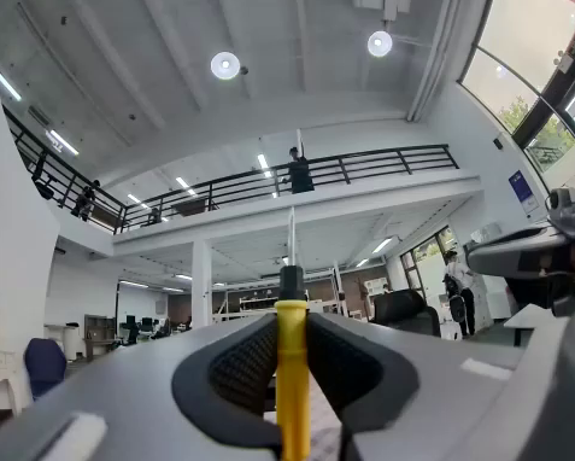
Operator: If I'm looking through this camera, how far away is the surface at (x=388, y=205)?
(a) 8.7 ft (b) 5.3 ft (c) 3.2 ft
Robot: a
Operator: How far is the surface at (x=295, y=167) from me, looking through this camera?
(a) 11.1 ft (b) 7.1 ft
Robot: a
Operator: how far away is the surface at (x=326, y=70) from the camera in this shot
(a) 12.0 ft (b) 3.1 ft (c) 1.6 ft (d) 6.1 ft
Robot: a
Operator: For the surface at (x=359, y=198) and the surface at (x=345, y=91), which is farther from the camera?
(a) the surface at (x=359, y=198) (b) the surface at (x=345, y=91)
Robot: b
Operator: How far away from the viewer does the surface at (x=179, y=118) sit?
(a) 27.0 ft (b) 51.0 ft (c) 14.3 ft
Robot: c
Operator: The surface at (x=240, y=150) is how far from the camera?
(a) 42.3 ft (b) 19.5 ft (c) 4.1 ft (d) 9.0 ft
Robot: b
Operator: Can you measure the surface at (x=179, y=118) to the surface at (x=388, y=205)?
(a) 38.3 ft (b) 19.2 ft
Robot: b
